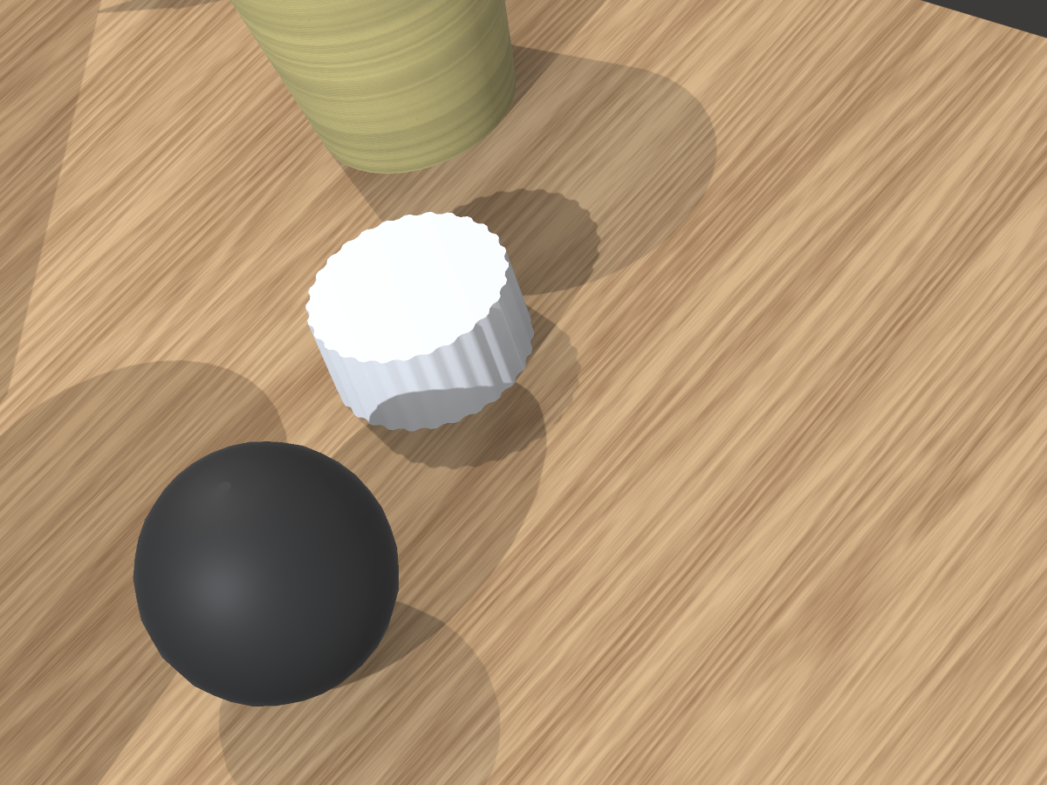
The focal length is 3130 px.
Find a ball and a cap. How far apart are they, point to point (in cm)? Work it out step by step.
Ball: pixel (266, 573), depth ≈ 64.3 cm
Cap: pixel (420, 321), depth ≈ 72.1 cm
Difference in the image plane ≈ 6.1 cm
Depth difference = 72.1 - 64.3 = 7.8 cm
Distance = √(difference in the image plane² + depth difference²) = √(6.1² + 7.8²) = 9.9 cm
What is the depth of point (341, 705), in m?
0.68
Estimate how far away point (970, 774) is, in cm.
62.4
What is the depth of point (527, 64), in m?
0.81
